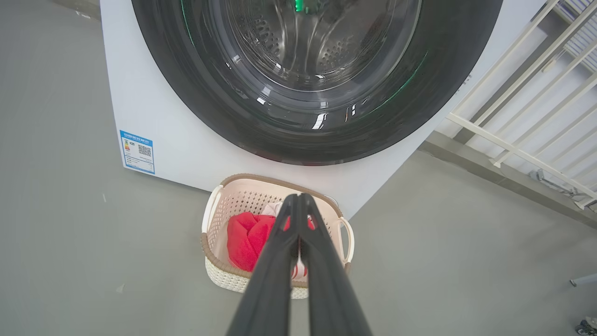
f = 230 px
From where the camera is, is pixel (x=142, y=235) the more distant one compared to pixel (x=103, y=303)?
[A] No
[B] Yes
B
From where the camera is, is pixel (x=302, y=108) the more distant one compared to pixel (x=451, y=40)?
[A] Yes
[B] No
A
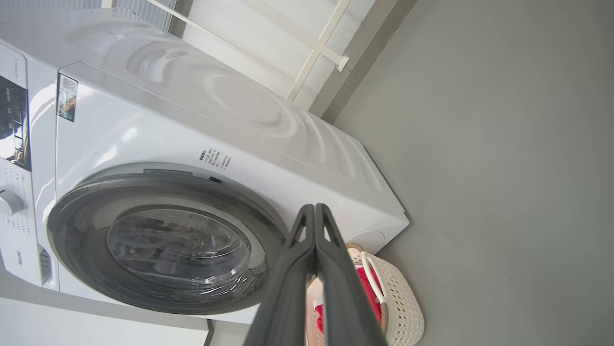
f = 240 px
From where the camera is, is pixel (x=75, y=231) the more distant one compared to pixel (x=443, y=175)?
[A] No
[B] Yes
A
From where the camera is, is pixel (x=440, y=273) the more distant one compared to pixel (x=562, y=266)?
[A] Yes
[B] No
A
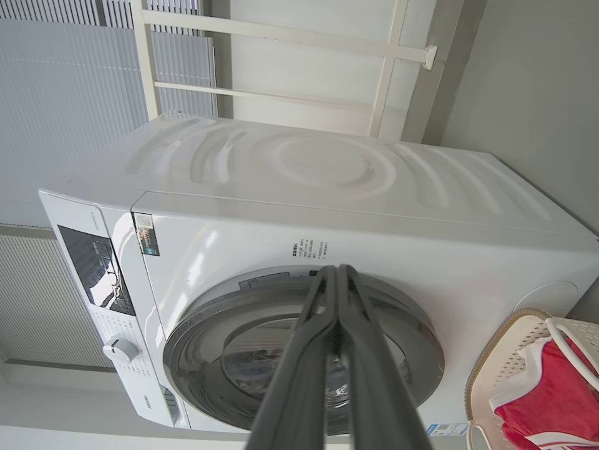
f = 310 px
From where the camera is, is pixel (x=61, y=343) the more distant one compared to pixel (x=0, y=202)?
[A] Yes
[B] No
A
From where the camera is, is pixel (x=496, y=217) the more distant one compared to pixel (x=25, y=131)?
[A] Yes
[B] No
B
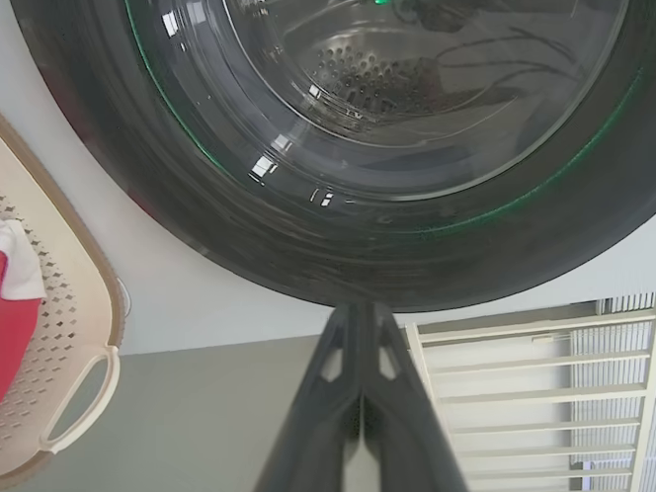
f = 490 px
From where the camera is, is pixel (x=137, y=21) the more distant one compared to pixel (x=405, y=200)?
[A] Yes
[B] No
B
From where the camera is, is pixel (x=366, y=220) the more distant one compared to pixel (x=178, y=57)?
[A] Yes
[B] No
A
